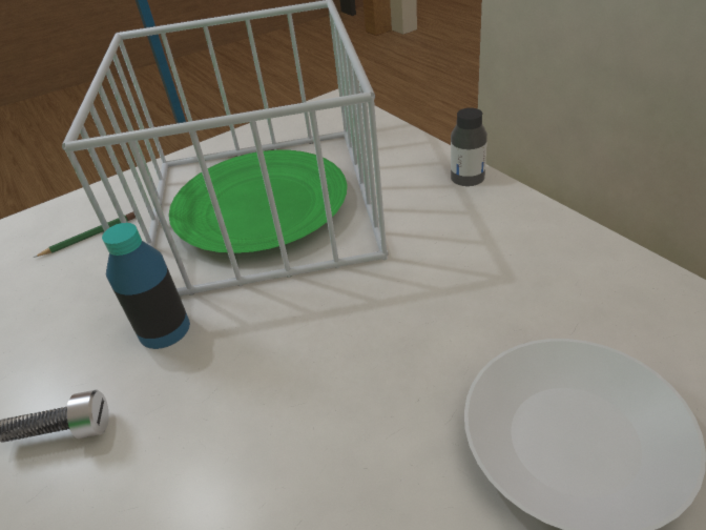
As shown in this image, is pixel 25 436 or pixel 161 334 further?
pixel 161 334

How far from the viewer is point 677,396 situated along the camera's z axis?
437 mm

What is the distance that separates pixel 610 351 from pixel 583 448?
0.088m

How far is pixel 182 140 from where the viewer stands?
2576 millimetres

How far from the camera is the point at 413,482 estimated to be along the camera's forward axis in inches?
17.08

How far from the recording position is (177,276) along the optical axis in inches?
25.52

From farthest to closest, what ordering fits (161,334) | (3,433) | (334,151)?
(334,151)
(161,334)
(3,433)

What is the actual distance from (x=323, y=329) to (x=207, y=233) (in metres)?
0.215

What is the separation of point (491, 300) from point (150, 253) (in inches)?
12.85

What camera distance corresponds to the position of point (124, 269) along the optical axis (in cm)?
50.7

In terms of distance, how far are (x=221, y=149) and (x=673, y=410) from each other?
67.7 cm

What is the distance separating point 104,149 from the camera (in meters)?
2.584

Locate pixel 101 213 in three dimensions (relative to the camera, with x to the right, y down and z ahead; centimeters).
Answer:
(-23.7, -4.8, 54.2)

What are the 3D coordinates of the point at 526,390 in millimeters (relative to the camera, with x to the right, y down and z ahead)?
(145, 104, 477)

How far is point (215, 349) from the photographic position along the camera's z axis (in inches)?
21.94

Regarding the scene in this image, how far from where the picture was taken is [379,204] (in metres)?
0.583

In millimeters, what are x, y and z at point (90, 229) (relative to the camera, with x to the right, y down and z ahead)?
(-328, -44, 722)

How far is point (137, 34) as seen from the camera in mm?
713

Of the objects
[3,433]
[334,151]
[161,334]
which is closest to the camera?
[3,433]

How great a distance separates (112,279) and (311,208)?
0.269 meters

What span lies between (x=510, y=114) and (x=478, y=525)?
923mm

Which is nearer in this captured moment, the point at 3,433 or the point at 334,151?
the point at 3,433
